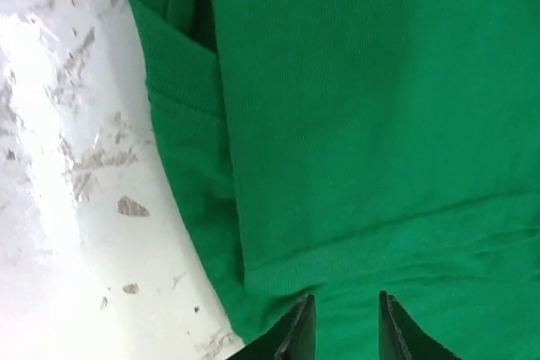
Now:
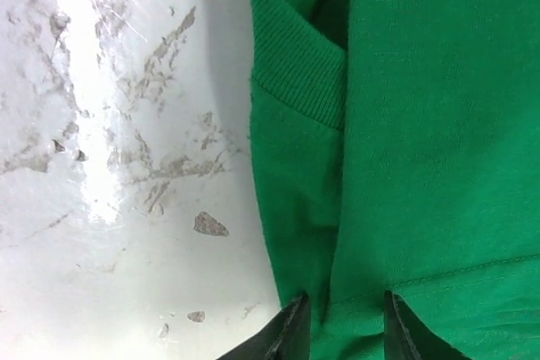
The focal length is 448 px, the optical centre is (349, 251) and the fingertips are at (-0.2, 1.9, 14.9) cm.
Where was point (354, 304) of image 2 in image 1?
[268, 269]
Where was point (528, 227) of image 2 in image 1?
[408, 190]
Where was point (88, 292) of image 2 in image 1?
[31, 272]
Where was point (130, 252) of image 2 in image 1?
[65, 235]
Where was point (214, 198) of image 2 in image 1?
[132, 184]
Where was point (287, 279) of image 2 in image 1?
[207, 251]
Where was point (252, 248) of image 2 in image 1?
[171, 226]
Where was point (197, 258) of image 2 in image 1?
[124, 237]
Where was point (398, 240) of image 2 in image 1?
[294, 209]
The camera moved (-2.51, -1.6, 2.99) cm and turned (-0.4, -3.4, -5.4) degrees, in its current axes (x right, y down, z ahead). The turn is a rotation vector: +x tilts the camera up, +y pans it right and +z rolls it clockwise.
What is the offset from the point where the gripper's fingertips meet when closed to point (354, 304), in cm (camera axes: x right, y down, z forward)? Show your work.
Match in image 1: (268, 269)
Lens distortion: small
Without the rotation = (268, 269) rotated by (0.4, 3.4, 5.4) degrees = (294, 259)
Parallax in x = 294 - 354 = -60 px
Pixels from centre = 294 - 349 = -55 px
Depth = (focal length * move right - pixels from centre * move ahead) / parallax = (448 * (-2.51) - (-55) * 2.99) / (-60) = (-1124.48 - (-164.45)) / (-60) = -960.03 / (-60) = 16.0 cm
Right of the camera = (x - centre x) * depth / focal length = (354 - 349) * 16.0 / 448 = 0.2 cm
Down from the camera = (y - centre y) * depth / focal length = (304 - 251) * 16.0 / 448 = 1.9 cm
Offset = (right, down, depth) - fingertips = (0.2, 1.9, 16.0) - (-0.2, 1.9, 14.9) = (0.4, 0.0, 1.1) cm
Would closing now pinch that exact spot? maybe
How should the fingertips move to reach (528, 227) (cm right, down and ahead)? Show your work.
Match in image 1: (408, 190)
Lens distortion: small
Without the rotation = (408, 190) rotated by (0.4, 3.4, 5.4) degrees = (441, 193)
Parallax in x = 441 - 528 = -87 px
Pixels from centre = 441 - 349 = 92 px
Depth = (focal length * move right - pixels from centre * move ahead) / parallax = (448 * (-2.51) - 92 * 2.99) / (-87) = (-1124.48 - 275.08) / (-87) = -1399.56 / (-87) = 16.1 cm
Right of the camera = (x - centre x) * depth / focal length = (528 - 349) * 16.1 / 448 = 6.4 cm
Down from the camera = (y - centre y) * depth / focal length = (227 - 251) * 16.1 / 448 = -0.9 cm
Offset = (right, down, depth) - fingertips = (6.4, -0.9, 16.1) - (-0.2, 1.9, 14.9) = (6.6, -2.8, 1.2) cm
Would closing now pinch that exact spot? no
